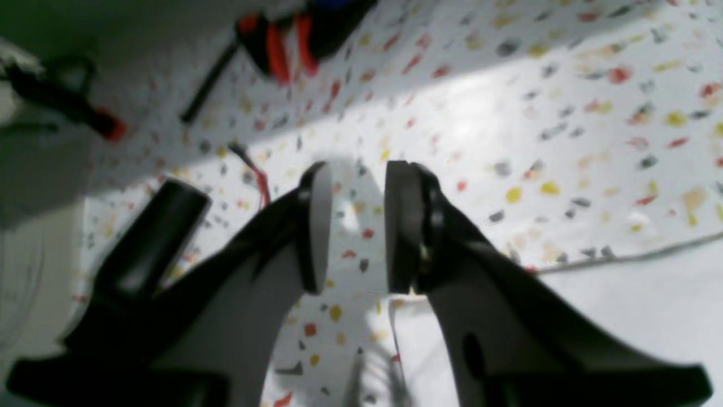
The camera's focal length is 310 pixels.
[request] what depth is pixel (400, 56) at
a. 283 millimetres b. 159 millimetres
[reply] a.
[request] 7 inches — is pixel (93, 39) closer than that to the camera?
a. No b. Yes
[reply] a.
